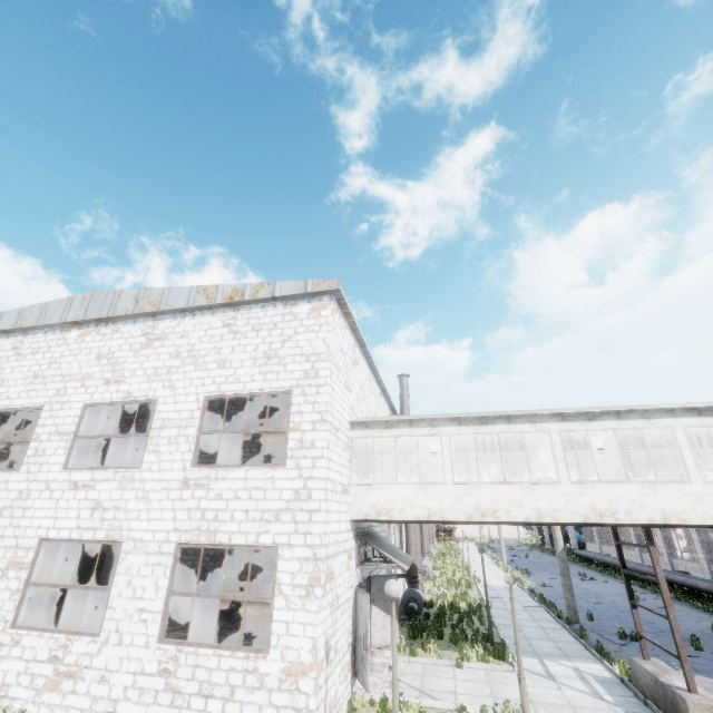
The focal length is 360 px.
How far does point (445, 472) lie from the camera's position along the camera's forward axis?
1094cm

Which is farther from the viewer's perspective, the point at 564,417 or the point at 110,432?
the point at 110,432

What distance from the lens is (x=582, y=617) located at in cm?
1805

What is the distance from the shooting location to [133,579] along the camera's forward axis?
9.13 meters

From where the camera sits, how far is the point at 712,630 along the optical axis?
14992 mm

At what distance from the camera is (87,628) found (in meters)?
14.1

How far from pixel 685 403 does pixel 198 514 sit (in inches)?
585

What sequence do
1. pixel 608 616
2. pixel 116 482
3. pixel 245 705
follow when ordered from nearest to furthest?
pixel 245 705 < pixel 116 482 < pixel 608 616

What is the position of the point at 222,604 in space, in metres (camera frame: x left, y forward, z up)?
(6.41, 17.02, -11.83)

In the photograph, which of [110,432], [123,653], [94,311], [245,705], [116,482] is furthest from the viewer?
[110,432]

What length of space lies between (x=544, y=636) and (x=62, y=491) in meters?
19.0

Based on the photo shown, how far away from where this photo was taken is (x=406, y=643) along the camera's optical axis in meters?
14.1

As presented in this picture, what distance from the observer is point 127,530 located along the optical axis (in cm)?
970

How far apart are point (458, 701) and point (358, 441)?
765 centimetres

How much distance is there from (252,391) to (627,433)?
13657mm

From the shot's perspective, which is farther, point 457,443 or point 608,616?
point 608,616

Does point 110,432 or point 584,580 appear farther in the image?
point 584,580

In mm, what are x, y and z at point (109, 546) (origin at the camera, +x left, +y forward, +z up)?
(13433, 19406, -10340)

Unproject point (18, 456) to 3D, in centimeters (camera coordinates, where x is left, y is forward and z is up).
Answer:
(1744, 1839, -514)

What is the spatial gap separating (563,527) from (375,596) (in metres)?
62.0

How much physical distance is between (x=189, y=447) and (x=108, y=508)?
9.13ft

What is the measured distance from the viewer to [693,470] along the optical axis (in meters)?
9.60

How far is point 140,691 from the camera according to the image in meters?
8.09
